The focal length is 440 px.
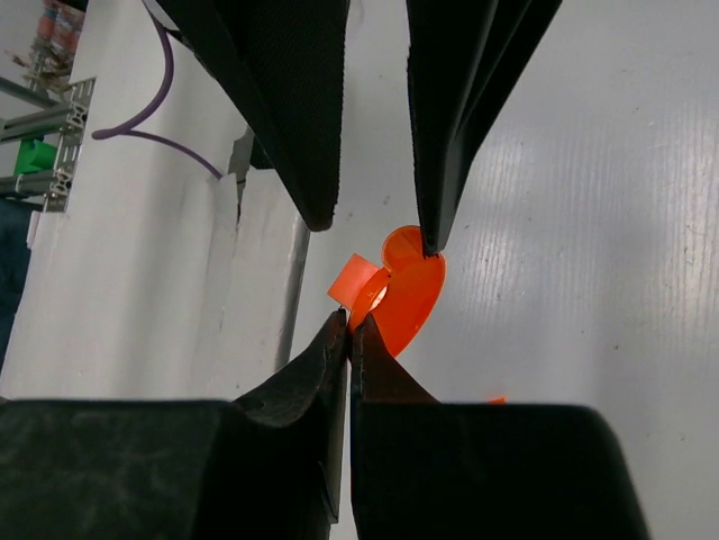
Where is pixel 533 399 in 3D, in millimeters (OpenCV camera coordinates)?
(120, 96, 319)

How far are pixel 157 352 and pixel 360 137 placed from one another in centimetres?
36.7

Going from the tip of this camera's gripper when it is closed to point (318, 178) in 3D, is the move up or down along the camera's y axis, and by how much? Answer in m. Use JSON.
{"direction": "up", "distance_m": 0.045}

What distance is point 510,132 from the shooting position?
365 mm

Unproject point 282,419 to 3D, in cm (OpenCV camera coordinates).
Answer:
(-1.3, 2.2, 6.5)

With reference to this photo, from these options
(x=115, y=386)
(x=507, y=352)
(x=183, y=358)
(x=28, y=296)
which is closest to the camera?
(x=507, y=352)

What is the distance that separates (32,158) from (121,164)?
25.2cm

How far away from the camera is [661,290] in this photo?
292 mm

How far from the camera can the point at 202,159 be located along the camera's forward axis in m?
0.572

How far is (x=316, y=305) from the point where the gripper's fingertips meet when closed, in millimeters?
289

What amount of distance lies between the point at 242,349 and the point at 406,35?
1.189ft

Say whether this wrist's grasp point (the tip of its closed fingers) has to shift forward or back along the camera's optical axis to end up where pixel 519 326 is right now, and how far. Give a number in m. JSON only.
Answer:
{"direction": "forward", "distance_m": 0.185}

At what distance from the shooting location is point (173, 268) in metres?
0.567

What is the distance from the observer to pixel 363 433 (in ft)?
0.106

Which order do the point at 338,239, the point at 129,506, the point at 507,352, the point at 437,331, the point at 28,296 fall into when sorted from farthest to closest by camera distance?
the point at 28,296 > the point at 338,239 > the point at 437,331 > the point at 507,352 > the point at 129,506

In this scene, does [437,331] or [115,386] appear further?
[115,386]

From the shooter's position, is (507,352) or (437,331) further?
(437,331)

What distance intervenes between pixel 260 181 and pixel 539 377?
1.150ft

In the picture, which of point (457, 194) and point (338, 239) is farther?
point (338, 239)

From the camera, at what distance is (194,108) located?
60.5 centimetres

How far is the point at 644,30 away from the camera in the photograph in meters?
0.327

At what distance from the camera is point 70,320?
0.665 metres

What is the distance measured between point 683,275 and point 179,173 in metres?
0.573

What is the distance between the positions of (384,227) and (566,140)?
0.167 metres

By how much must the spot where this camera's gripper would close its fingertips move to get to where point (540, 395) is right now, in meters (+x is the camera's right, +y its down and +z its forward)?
(0.130, 0.074, 0.168)

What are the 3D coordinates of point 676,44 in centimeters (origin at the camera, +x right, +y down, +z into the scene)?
(22.2, -16.1, 31.5)

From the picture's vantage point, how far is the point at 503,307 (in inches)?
13.46
